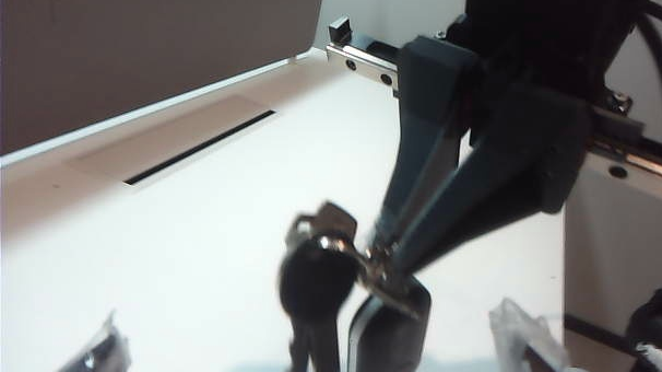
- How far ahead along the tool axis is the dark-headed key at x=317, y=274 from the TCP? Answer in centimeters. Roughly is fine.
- 4 centimeters
